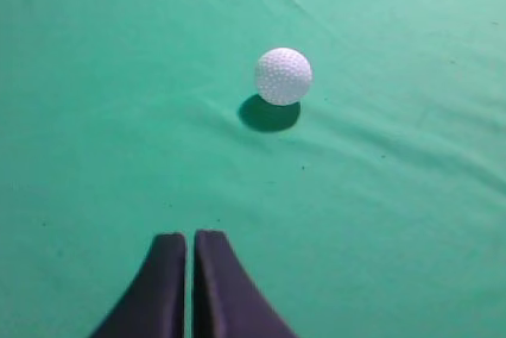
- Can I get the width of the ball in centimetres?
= 3.9
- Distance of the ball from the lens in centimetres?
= 39.4
